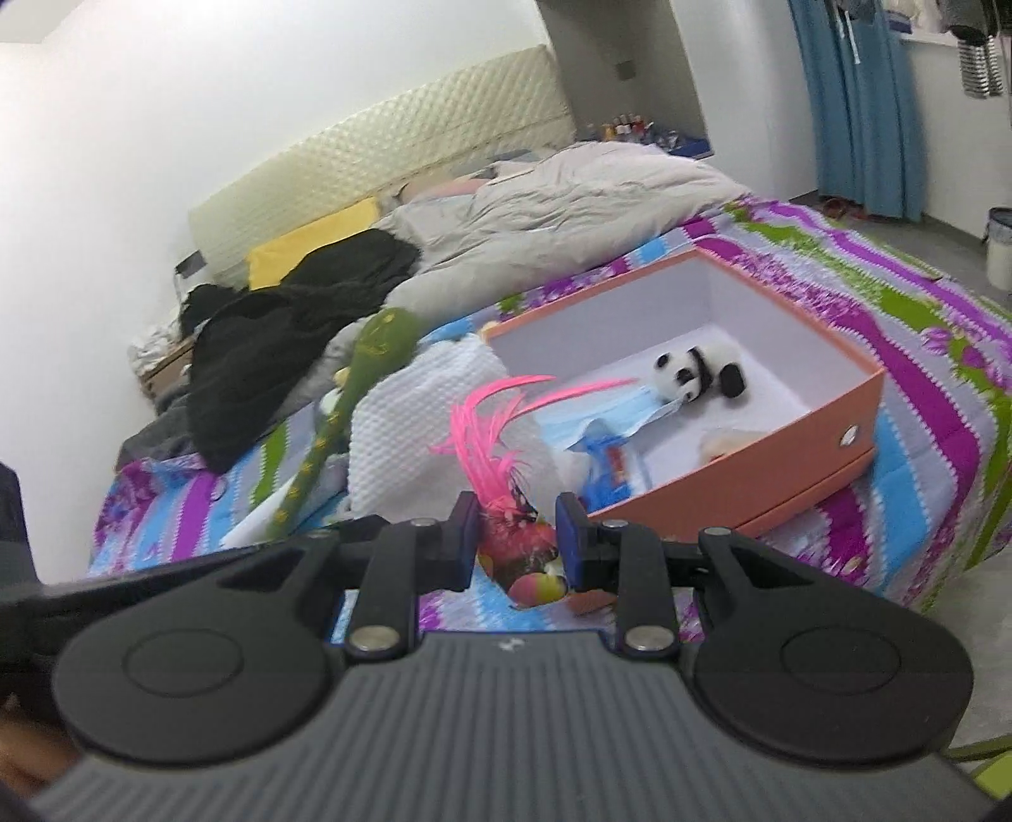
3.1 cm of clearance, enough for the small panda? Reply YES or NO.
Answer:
NO
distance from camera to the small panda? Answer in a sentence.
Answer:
The distance between the lens and the small panda is 49.0 cm.
